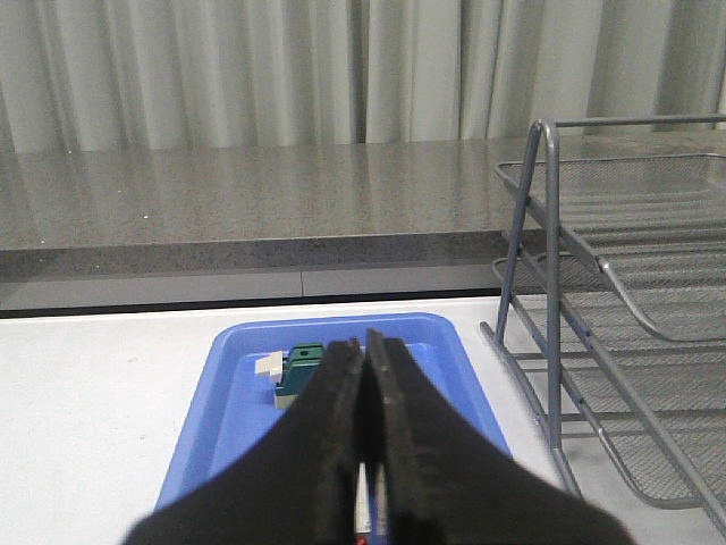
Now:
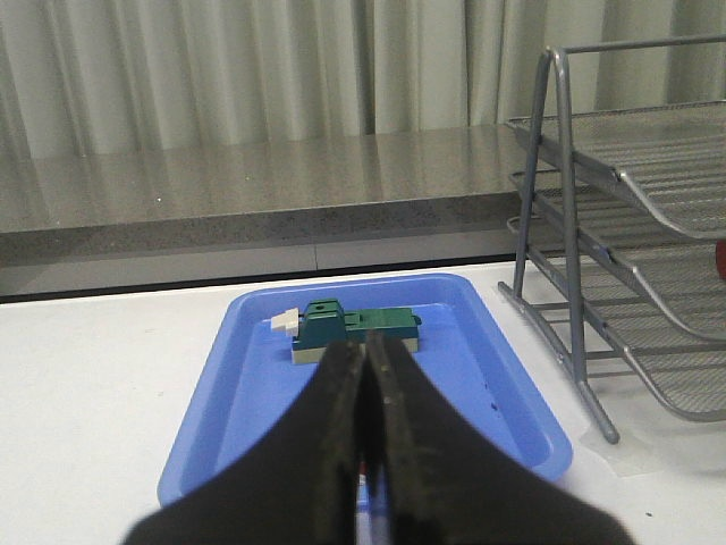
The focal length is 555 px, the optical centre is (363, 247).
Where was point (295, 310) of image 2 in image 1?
[279, 353]
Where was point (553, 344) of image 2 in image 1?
[529, 400]
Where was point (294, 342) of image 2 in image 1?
[277, 388]
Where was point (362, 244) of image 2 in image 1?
[348, 273]
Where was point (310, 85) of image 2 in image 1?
[302, 91]
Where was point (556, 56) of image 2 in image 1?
[547, 129]
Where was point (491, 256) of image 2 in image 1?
[475, 289]
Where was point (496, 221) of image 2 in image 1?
[481, 258]
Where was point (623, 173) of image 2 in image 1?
[605, 262]
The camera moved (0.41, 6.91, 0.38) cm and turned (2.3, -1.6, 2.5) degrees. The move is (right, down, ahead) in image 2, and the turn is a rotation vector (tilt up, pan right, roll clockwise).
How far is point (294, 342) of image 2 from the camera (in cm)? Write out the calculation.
Same point in image 1: (277, 388)
Lens distortion: small
With the camera's turn undone = (277, 388) rotated by (-2.3, 1.6, -2.5) degrees = (299, 415)
Parallax in y = 415 - 342 = 73 px
Pixels from centre = 415 - 247 = 168 px
Depth = (focal length * move down - pixels from centre * move ahead) / parallax = (555 * 6.91 - 168 * 0.38) / 73 = (3835.05 - 63.84) / 73 = 3771.21 / 73 = 51.7 cm
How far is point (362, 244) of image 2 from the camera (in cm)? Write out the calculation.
Same point in image 1: (348, 273)
Lens distortion: small
With the camera's turn undone = (348, 273) rotated by (-2.3, 1.6, -2.5) degrees = (365, 296)
Parallax in y = 296 - 244 = 52 px
Pixels from centre = 296 - 247 = 49 px
Depth = (focal length * move down - pixels from centre * move ahead) / parallax = (555 * 6.91 - 49 * 0.38) / 52 = (3835.05 - 18.62) / 52 = 3816.43 / 52 = 73.4 cm
